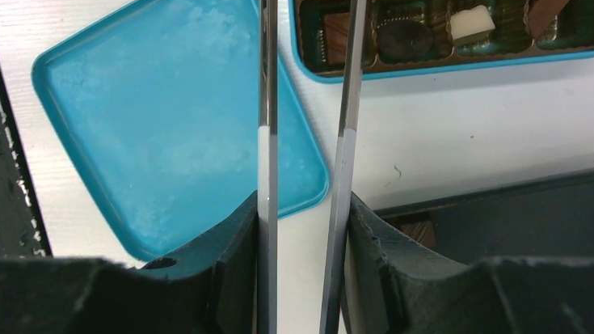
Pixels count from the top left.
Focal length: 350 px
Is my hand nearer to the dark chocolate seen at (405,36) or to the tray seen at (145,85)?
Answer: dark chocolate
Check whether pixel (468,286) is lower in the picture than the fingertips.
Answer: yes
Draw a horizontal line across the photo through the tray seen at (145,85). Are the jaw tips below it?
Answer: yes
